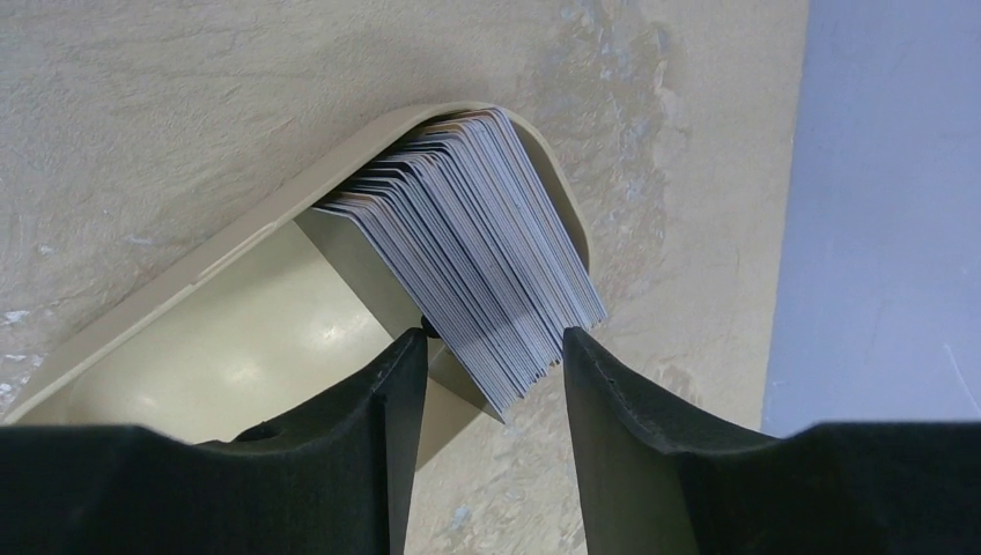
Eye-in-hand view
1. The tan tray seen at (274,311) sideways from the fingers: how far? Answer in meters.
Left: 0.079 m.
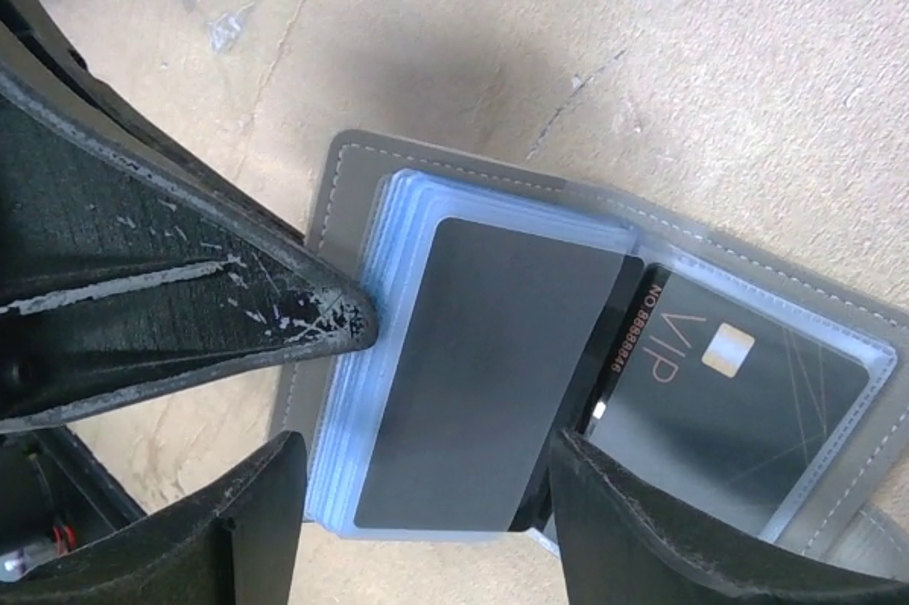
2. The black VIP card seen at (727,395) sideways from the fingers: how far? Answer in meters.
Right: 0.073 m.
